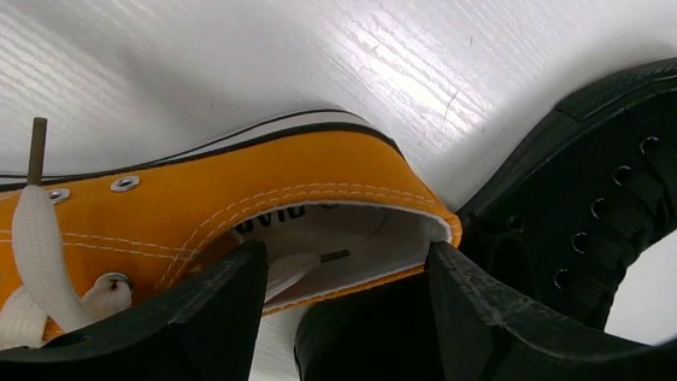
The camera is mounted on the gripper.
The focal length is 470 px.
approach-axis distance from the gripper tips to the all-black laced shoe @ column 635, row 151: 54 millimetres
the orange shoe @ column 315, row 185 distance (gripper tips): 25 millimetres
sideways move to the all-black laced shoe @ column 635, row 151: 116 millimetres right
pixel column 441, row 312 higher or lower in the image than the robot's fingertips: lower
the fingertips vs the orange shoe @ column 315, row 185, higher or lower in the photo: lower
